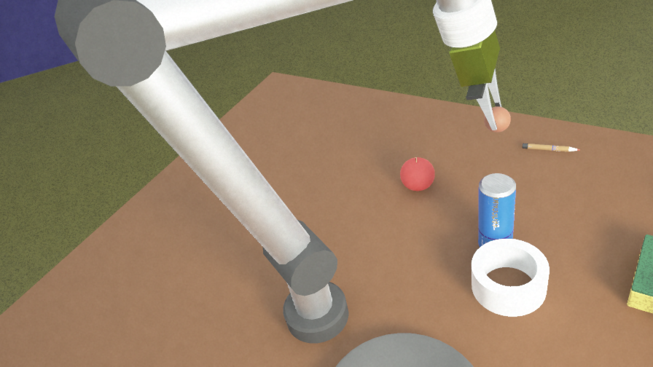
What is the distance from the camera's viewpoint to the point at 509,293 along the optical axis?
30.81 inches

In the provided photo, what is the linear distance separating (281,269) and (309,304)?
0.284 feet

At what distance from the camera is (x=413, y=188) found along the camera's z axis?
102.0cm

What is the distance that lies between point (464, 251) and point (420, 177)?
161 millimetres

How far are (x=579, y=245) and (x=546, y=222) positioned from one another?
6.7 cm

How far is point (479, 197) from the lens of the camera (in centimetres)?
84.0

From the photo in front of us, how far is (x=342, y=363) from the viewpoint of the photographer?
0.777 meters

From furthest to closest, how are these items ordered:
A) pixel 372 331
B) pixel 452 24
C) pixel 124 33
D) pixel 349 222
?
pixel 349 222 > pixel 372 331 > pixel 452 24 > pixel 124 33

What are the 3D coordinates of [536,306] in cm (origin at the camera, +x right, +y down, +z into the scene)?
(30.1, 17.7, 80.7)

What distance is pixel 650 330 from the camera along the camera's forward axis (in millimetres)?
758

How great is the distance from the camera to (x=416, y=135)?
1169mm

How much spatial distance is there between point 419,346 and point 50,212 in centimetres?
221.8

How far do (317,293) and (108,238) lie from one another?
1.673 feet

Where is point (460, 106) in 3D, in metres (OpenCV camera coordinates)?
(0.290, -0.167, 1.219)

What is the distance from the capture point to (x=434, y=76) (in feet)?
9.308

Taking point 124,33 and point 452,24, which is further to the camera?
point 452,24

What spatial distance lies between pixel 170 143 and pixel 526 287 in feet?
1.712

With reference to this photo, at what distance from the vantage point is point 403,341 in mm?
790

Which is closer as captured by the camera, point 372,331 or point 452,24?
point 452,24

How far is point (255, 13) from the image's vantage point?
0.544 m

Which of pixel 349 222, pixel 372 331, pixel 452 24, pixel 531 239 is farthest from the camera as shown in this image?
pixel 349 222

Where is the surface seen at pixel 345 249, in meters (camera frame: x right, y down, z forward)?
(0.032, 0.113, 0.963)

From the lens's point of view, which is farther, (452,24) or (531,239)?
(531,239)
